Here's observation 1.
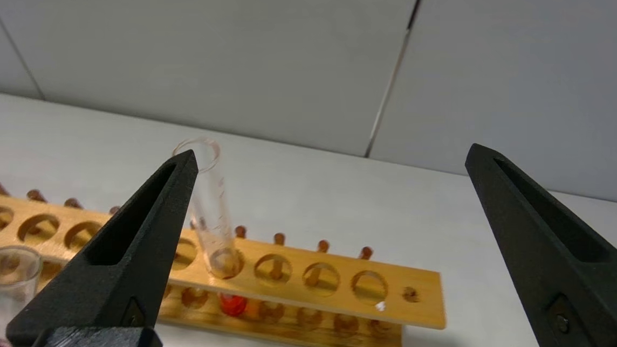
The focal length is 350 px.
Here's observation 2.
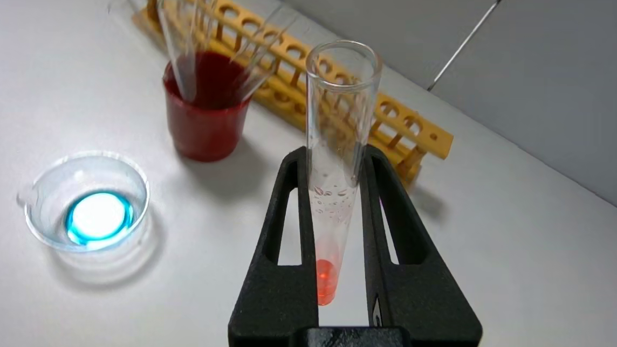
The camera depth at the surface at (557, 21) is 419mm.
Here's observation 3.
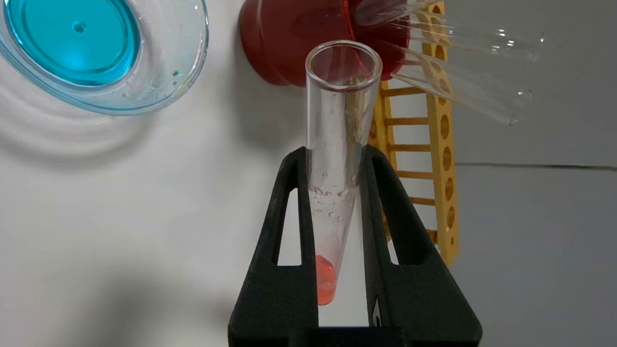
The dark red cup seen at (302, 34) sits 201mm from the camera.
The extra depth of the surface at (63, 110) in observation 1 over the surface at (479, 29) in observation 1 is 122mm.
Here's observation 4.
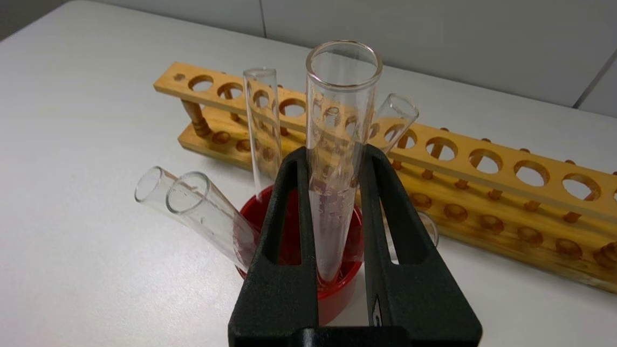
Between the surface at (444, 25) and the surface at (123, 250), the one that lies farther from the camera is the surface at (444, 25).
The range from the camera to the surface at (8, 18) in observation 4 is 757mm.
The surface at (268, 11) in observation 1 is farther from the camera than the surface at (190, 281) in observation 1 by 98mm.
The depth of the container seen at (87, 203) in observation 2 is 314mm.
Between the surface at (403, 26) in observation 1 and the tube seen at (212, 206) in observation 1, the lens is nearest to the tube seen at (212, 206) in observation 1.
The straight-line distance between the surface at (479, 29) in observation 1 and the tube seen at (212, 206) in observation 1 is 263mm.
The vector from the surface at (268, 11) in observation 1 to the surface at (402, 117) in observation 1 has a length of 167mm.
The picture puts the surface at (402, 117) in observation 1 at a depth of 364mm.
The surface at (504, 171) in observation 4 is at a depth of 237mm.
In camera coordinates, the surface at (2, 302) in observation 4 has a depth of 276mm.
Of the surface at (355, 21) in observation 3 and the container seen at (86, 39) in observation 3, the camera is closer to the container seen at (86, 39) in observation 3.
